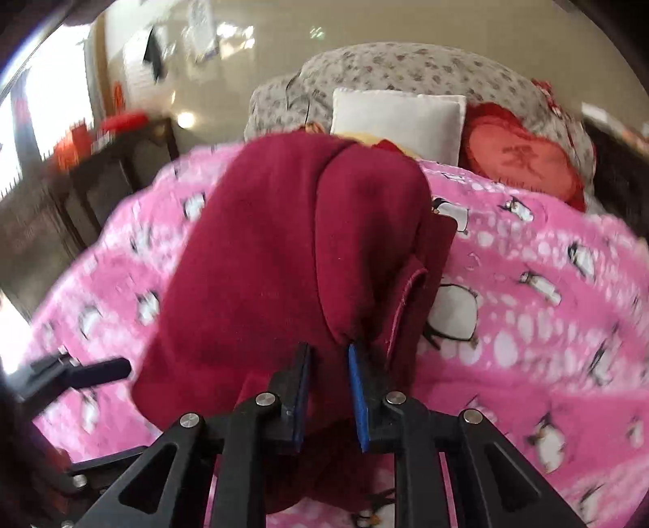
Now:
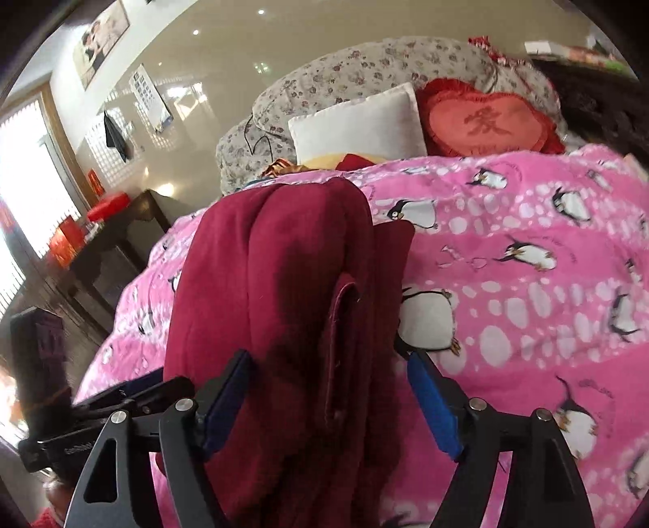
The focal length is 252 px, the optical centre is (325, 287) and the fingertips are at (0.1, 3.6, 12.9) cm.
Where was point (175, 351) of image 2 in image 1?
[189, 285]
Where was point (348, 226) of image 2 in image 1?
[422, 208]
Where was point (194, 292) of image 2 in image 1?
[228, 225]
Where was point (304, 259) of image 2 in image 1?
[383, 227]
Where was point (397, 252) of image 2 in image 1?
[442, 245]
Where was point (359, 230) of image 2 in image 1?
[426, 215]
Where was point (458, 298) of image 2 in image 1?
[482, 300]
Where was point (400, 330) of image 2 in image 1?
[430, 313]
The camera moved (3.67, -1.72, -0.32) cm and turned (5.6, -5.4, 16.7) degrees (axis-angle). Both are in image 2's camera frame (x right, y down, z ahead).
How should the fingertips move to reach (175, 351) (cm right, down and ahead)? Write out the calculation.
Match in image 1: (189, 285)
Lens distortion: too large to triangulate
Depth ≈ 16.3 cm
Right of the camera ≈ -11.4 cm
Down from the camera ≈ 4.9 cm
Offset = (right, down, depth) - fingertips = (-11.4, 4.9, 16.3) - (0.1, 3.6, 12.9) = (-11.5, 1.3, 3.4) cm
Between the fingers? no
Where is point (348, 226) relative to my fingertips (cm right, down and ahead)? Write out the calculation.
Match in image 1: (422, 208)
Lens distortion: small
With the camera's turn undone = (422, 208) rotated by (-5.6, 5.4, -16.7) degrees = (423, 204)
Shift in x = 423 - 348 = 75 px
Pixels from centre = 423 - 325 = 98 px
Depth = (focal length × move right - pixels from centre × move ahead) / shift = (252 × 3.67 - 98 × (-0.32)) / 75 = (924.84 - (-31.36)) / 75 = 956.2 / 75 = 12.7 cm
Right of the camera = (x - centre x) × depth / focal length = (348 - 325) × 12.7 / 252 = 1.2 cm
Down from the camera = (y - centre y) × depth / focal length = (226 - 287) × 12.7 / 252 = -3.1 cm
Offset = (right, down, depth) - fingertips = (1.2, -3.1, 12.7) - (0.1, 3.6, 12.9) = (1.1, -6.7, -0.2) cm
Between the fingers? no
